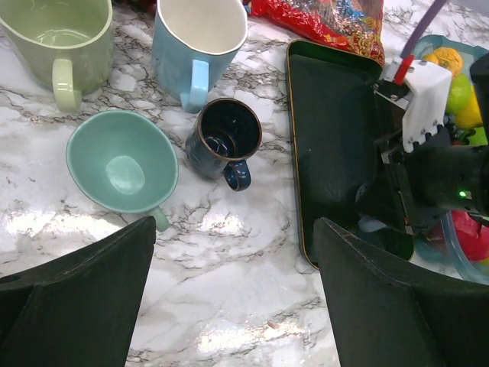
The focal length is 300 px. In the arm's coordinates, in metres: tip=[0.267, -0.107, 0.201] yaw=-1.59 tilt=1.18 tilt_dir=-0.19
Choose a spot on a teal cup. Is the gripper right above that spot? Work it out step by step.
Teal cup: pixel (121, 160)
Where the gripper would land: (174, 250)
Error right in the image ≈ -0.062 m
Error up in the image ≈ 0.090 m
Image right, in the arm's axes = (cos(yaw), sin(yaw)) = (cos(-1.59), sin(-1.59)) = (-0.019, -1.000)
Image up, in the arm's axes = (-sin(yaw), cos(yaw)) = (1.000, -0.019)
Move = error right × image right + error up × image up = -0.062 × (-0.019, -1.000) + 0.090 × (1.000, -0.019) = (0.091, 0.060) m
Goal = tip + move = (0.267, -0.107) + (0.091, 0.060) = (0.358, -0.047) m
Length of the move = √(0.091² + 0.060²) = 0.109 m
Lined up (within 0.02 m)? 0.109 ≥ 0.02, so no
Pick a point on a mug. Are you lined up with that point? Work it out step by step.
Mug: pixel (199, 36)
Where the gripper would land: (174, 250)
Error right in the image ≈ -0.006 m (as if seen from straight overhead; perspective puts the point's pixel right of the landing spot)
Error up in the image ≈ 0.184 m
Image right, in the arm's axes = (cos(yaw), sin(yaw)) = (cos(-1.59), sin(-1.59)) = (-0.019, -1.000)
Image up, in the arm's axes = (-sin(yaw), cos(yaw)) = (1.000, -0.019)
Move = error right × image right + error up × image up = -0.006 × (-0.019, -1.000) + 0.184 × (1.000, -0.019) = (0.184, 0.003) m
Goal = tip + move = (0.267, -0.107) + (0.184, 0.003) = (0.451, -0.104) m
Length of the move = √(0.184² + 0.003²) = 0.184 m
Lined up (within 0.02 m)? 0.184 ≥ 0.02, so no
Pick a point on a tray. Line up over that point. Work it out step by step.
Tray: pixel (335, 129)
Where the gripper would land: (174, 250)
Error right in the image ≈ 0.217 m
Error up in the image ≈ 0.175 m
Image right, in the arm's axes = (cos(yaw), sin(yaw)) = (cos(-1.59), sin(-1.59)) = (-0.019, -1.000)
Image up, in the arm's axes = (-sin(yaw), cos(yaw)) = (1.000, -0.019)
Move = error right × image right + error up × image up = 0.217 × (-0.019, -1.000) + 0.175 × (1.000, -0.019) = (0.171, -0.220) m
Goal = tip + move = (0.267, -0.107) + (0.171, -0.220) = (0.438, -0.327) m
Length of the move = √(0.171² + (-0.220)²) = 0.279 m
Lined up before the move (within 0.02 m)? 0.279 ≥ 0.02, so no
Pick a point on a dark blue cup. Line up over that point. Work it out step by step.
Dark blue cup: pixel (225, 137)
Where the gripper would land: (174, 250)
Error right in the image ≈ 0.046 m
Error up in the image ≈ 0.127 m
Image right, in the arm's axes = (cos(yaw), sin(yaw)) = (cos(-1.59), sin(-1.59)) = (-0.019, -1.000)
Image up, in the arm's axes = (-sin(yaw), cos(yaw)) = (1.000, -0.019)
Move = error right × image right + error up × image up = 0.046 × (-0.019, -1.000) + 0.127 × (1.000, -0.019) = (0.126, -0.048) m
Goal = tip + move = (0.267, -0.107) + (0.126, -0.048) = (0.393, -0.155) m
Length of the move = √(0.126² + (-0.048)²) = 0.135 m
Lined up before the move (within 0.02 m)? 0.135 ≥ 0.02, so no
